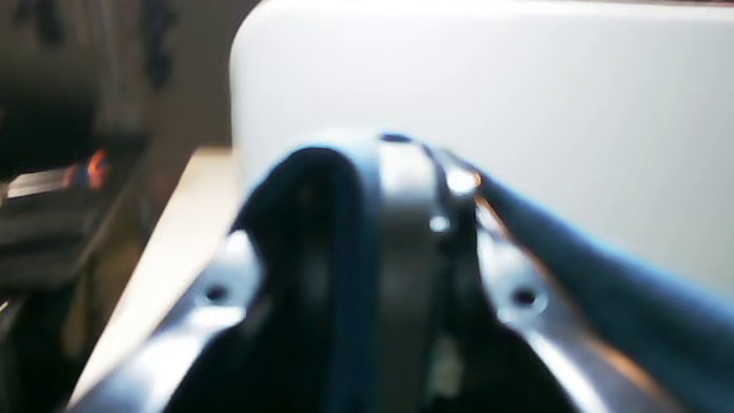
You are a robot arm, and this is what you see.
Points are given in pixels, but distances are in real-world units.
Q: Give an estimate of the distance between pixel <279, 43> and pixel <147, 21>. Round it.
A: Just about 64 inches.
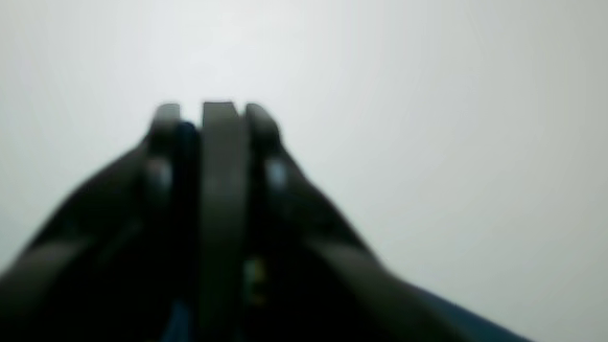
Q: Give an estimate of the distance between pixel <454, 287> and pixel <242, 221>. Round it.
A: Just about 5 inches.
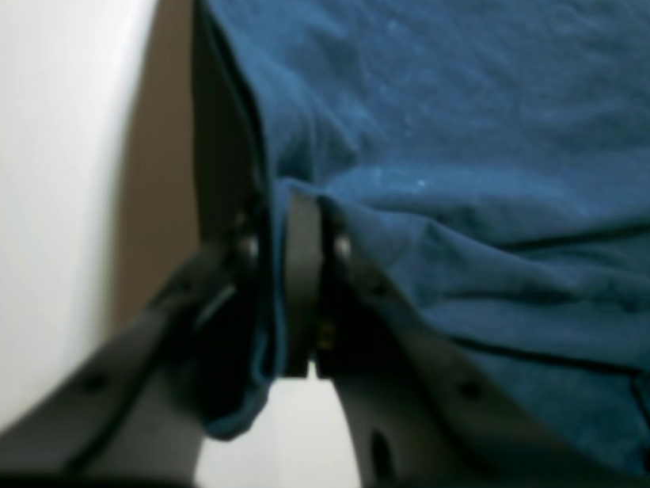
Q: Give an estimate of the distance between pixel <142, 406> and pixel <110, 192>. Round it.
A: Just about 5 inches.
